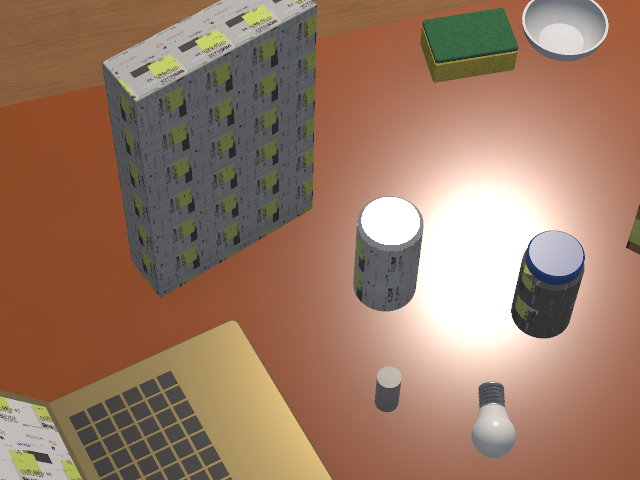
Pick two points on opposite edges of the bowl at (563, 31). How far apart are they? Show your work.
Physical span ≈ 9.6 cm
Opposite edges: (524, 31), (607, 31)
Span in the image = 607 − 524 = 83 px
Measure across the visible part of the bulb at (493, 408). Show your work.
Physical span ≈ 7.7 cm
Opposite edges: (493, 382), (493, 457)
Span in the image = 457 − 382 = 75 px
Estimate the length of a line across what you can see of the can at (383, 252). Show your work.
Physical span ≈ 6.4 cm
Opposite edges: (355, 250), (419, 256)
Span in the image = √((419 − 355)² + (256 − 250)²) = 64 px
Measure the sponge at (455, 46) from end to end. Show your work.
Physical span ≈ 10.5 cm
Opposite edges: (423, 52), (514, 37)
Span in the image = √((514 − 423)² + (52 − 37)²) = 92 px
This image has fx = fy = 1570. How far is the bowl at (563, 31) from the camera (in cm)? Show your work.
Depth = focal length × physical span ÷ span in the image = 1570 × 9.6 ÷ 83 = 181.6 cm
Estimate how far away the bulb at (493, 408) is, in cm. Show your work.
Depth = focal length × physical span ÷ span in the image = 1570 × 7.7 ÷ 75 = 161.2 cm
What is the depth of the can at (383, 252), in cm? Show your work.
Depth = focal length × physical span ÷ span in the image = 1570 × 6.4 ÷ 64 = 157.0 cm
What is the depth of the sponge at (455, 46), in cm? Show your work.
Depth = focal length × physical span ÷ span in the image = 1570 × 10.5 ÷ 92 = 179.2 cm
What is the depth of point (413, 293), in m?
1.631
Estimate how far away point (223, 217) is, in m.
1.598
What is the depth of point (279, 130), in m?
1.547
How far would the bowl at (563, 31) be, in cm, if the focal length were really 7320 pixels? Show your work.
Depth = focal length × physical span ÷ span in the image = 7320 × 9.6 ÷ 83 = 846.7 cm
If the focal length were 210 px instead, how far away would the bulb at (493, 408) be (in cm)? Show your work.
Depth = focal length × physical span ÷ span in the image = 210 × 7.7 ÷ 75 = 21.6 cm
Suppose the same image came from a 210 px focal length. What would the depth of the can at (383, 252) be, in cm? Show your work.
Depth = focal length × physical span ÷ span in the image = 210 × 6.4 ÷ 64 = 21.0 cm
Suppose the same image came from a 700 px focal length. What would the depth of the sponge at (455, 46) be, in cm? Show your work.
Depth = focal length × physical span ÷ span in the image = 700 × 10.5 ÷ 92 = 79.9 cm
